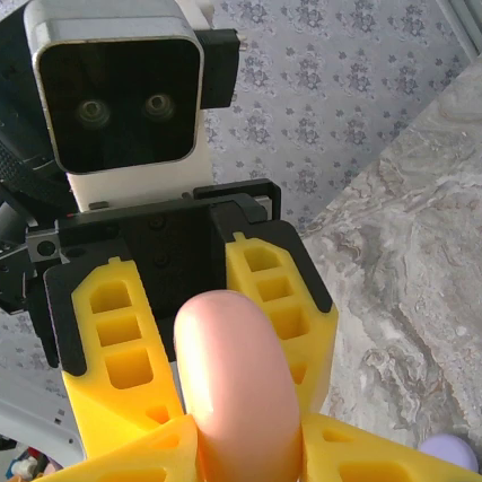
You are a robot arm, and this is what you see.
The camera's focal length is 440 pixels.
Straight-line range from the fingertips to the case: 0.9 inches.
